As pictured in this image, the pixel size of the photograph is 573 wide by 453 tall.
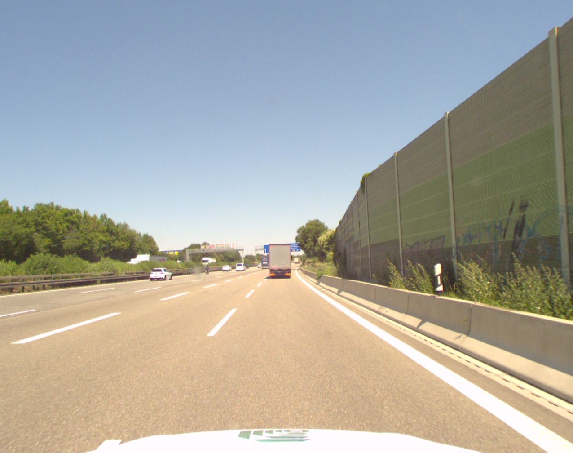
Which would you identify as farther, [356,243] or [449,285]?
[356,243]

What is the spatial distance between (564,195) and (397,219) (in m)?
8.20

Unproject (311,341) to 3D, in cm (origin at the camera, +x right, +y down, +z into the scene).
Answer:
(49, 227, 849)

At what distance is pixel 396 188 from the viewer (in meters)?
16.0

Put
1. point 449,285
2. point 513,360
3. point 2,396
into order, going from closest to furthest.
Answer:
point 2,396 < point 513,360 < point 449,285

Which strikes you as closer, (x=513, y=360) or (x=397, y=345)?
(x=513, y=360)

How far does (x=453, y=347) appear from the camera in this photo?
7.77 metres

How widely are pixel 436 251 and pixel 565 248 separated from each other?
5143mm

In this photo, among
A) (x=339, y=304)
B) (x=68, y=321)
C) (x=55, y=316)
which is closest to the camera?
(x=68, y=321)

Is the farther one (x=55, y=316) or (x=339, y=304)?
(x=339, y=304)

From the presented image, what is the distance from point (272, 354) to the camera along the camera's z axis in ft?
24.1

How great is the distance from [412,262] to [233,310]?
6.31 metres

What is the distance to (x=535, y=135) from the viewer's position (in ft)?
28.0

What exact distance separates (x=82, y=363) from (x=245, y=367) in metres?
2.75

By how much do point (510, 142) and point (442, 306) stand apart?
11.8ft

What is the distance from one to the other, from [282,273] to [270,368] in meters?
45.1

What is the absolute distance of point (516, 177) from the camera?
913 cm

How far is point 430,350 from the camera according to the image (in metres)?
7.56

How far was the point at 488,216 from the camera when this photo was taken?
10117 millimetres

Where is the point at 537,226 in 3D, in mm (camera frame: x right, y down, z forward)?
(4747, 29, 8515)

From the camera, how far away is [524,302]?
6.65 meters

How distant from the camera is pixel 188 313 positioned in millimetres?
14470

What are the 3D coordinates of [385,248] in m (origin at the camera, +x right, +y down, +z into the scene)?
(3.88, 0.91, 17.39)
